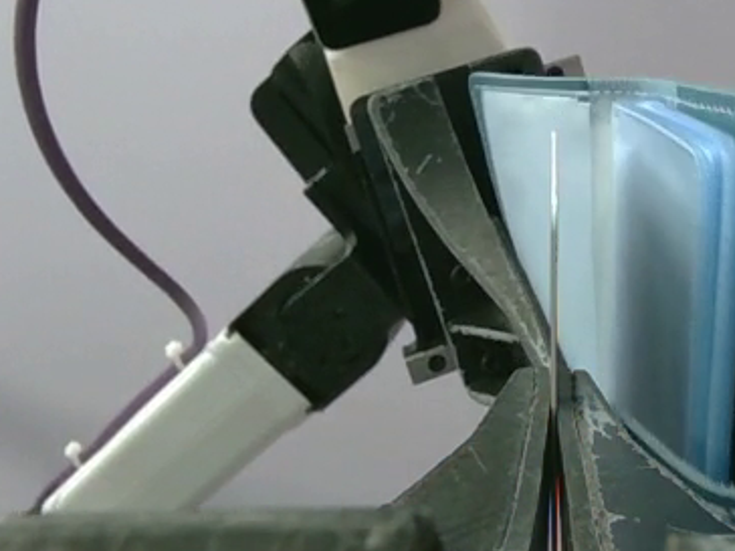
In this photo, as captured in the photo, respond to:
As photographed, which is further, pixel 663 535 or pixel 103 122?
pixel 103 122

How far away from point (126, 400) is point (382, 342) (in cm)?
45.6

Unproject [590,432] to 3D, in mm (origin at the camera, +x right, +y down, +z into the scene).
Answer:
(27, 19, 105)

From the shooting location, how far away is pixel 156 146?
2.540ft

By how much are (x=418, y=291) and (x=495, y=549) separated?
0.222m

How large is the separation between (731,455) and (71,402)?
74.5 cm

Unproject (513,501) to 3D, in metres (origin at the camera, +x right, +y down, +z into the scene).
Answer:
(0.014, 0.022, 0.086)

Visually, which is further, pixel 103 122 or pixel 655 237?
pixel 103 122

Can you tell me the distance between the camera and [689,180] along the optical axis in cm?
10.9

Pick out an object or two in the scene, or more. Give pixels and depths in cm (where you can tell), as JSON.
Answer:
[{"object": "pale pockets", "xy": [685, 273], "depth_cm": 11.2}, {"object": "card", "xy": [554, 251]}]

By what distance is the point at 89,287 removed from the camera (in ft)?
2.585

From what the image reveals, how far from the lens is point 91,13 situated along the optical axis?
0.768m

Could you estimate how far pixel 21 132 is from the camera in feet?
2.558

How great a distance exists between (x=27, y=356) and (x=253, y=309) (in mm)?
449

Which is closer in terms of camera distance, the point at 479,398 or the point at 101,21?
the point at 479,398

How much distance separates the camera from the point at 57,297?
78.9cm

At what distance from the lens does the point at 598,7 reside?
0.762 meters

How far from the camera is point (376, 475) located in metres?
0.792
